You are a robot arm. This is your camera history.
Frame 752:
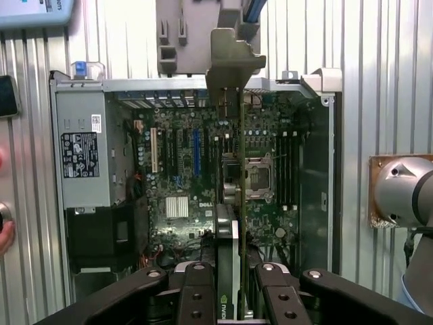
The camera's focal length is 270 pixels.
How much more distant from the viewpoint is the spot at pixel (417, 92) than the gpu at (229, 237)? 17.5 in.
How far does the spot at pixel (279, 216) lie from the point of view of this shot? 21.6 in.
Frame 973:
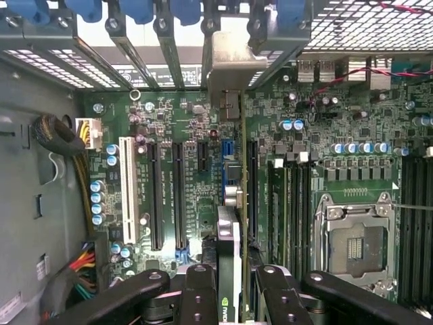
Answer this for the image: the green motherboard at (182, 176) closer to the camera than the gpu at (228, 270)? No.
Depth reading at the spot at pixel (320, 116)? 8.9 in.
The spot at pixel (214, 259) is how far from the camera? 5.0 in.
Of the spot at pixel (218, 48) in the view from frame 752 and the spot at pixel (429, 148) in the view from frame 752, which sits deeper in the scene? The spot at pixel (429, 148) in the view from frame 752.
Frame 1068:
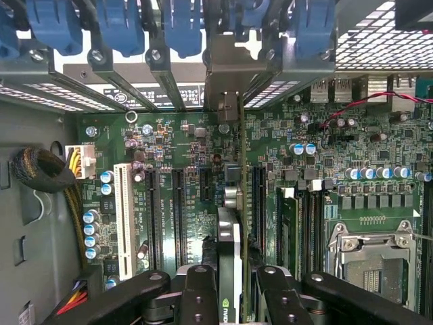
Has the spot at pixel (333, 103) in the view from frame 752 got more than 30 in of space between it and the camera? No.
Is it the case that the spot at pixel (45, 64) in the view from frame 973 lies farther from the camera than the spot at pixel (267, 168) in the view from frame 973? No.
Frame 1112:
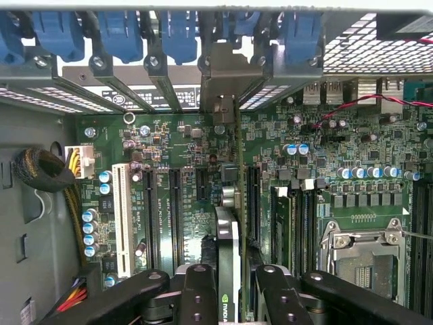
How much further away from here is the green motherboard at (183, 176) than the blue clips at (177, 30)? 5.0 in.
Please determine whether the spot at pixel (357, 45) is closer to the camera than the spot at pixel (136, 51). No.
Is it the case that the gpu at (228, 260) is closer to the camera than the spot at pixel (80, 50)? No.
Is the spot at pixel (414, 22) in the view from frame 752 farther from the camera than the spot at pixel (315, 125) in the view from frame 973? Yes.
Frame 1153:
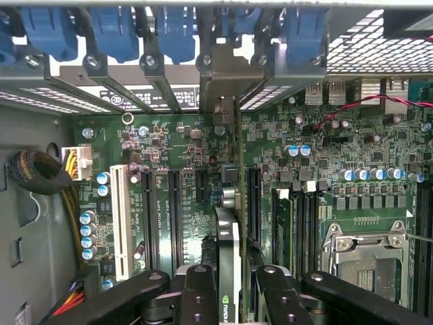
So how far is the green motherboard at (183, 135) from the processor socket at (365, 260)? 7.1 in.
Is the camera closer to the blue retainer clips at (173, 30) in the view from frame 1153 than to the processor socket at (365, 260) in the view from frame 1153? Yes.
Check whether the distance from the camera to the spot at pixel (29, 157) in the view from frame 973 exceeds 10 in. No.
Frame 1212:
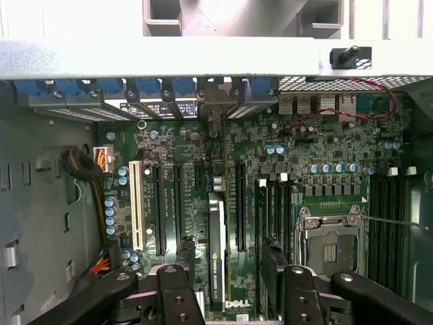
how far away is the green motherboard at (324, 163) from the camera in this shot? 10.8 in.
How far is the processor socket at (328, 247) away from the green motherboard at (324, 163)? 3.5 in.
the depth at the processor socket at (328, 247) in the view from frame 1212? 11.0 in.
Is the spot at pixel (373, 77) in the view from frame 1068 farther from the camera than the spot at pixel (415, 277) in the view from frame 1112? No.
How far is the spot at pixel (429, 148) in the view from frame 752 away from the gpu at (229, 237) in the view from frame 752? 25.9 in.
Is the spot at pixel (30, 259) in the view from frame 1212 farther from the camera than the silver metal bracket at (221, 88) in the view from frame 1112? Yes.
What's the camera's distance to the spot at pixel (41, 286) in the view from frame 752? 22.0 in.
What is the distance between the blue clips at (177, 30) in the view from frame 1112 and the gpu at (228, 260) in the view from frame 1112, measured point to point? 4.0 in.
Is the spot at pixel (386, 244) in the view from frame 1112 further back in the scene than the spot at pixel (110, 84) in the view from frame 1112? Yes.
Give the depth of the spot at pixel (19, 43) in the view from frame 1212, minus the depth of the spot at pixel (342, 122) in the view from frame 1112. -3.9 in.
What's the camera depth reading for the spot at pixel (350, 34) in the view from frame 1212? 11.4 in.
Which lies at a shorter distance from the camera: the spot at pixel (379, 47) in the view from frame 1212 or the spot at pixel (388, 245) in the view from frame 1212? The spot at pixel (379, 47) in the view from frame 1212.
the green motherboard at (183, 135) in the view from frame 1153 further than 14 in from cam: No.
